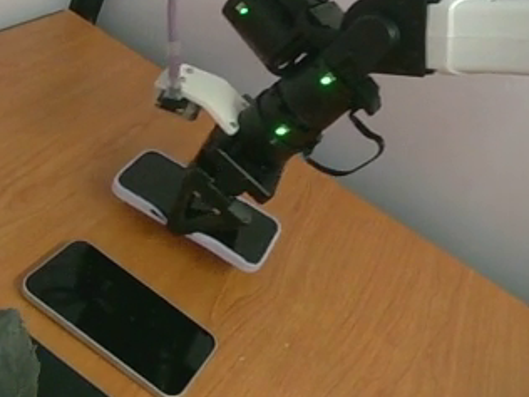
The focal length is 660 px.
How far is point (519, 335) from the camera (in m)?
0.732
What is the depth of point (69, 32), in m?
0.797
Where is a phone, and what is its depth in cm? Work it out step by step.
Location: (102, 302)
Edges: (45, 261), (196, 372)
Size in pixels = sqrt((196 - 45)**2 + (372 - 261)**2) = 187 px
Real size ~ 14.6 cm
Depth = focal length * real size / size in pixels = 660 * 14.6 / 187 = 51.5 cm
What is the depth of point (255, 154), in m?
0.532
